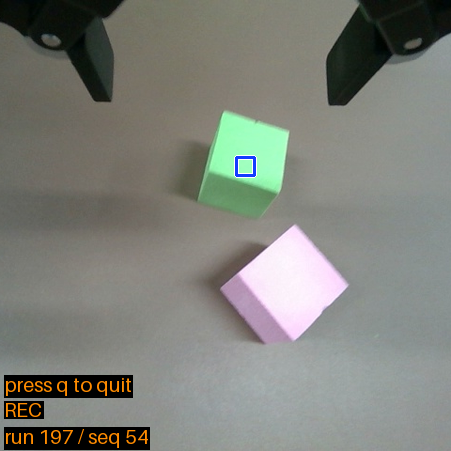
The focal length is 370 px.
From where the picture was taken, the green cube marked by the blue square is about 289 millimeters away.
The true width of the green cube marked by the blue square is 62 millimeters.
